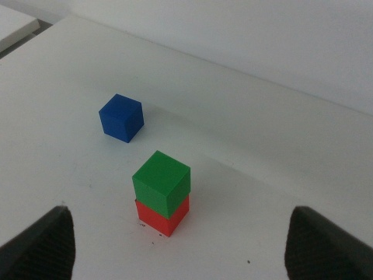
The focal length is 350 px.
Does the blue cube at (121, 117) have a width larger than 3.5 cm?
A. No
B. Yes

B

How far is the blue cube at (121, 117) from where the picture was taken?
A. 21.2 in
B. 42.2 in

A

